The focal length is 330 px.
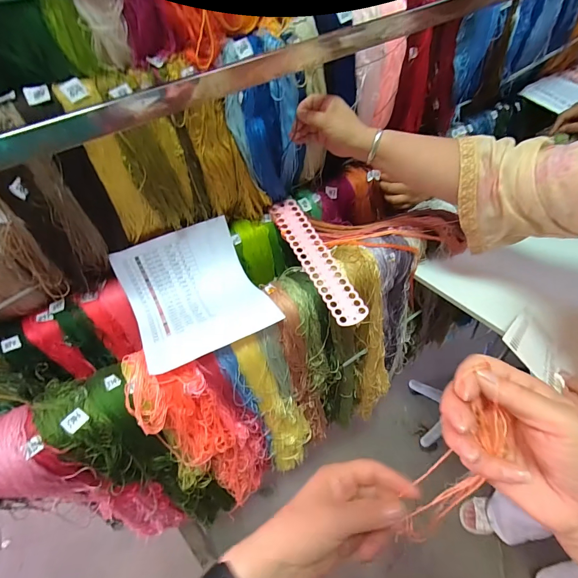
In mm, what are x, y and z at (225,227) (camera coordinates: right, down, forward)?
(-120, -116, 629)

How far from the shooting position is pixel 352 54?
0.565m

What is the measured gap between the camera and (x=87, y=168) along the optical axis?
44.5 cm

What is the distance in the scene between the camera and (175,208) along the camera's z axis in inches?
21.30

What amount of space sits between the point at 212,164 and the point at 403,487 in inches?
19.81

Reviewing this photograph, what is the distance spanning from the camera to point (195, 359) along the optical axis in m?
0.496

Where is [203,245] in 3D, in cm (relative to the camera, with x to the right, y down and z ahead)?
(-15.9, -8.2, 62.1)

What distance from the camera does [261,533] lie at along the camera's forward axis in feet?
0.947

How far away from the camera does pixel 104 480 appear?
490mm

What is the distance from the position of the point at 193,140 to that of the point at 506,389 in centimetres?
49.7

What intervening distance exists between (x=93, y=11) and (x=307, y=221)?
424mm

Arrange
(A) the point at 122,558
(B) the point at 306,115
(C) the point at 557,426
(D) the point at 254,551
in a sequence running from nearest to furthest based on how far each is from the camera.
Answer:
(C) the point at 557,426, (D) the point at 254,551, (B) the point at 306,115, (A) the point at 122,558

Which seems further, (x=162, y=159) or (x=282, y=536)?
(x=162, y=159)

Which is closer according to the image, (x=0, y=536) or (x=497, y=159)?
(x=497, y=159)

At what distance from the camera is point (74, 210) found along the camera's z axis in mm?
463

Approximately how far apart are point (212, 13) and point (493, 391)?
526 millimetres

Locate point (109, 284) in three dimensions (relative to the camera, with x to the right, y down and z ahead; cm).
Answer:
(-32.0, -0.8, 59.4)

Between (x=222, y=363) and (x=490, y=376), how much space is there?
0.378m

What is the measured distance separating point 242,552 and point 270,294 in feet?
1.178

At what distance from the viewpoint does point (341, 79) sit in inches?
22.96

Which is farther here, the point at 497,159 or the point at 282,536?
the point at 497,159

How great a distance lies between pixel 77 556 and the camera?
120.5cm

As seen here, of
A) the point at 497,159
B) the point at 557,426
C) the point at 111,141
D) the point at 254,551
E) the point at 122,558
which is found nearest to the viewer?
the point at 557,426
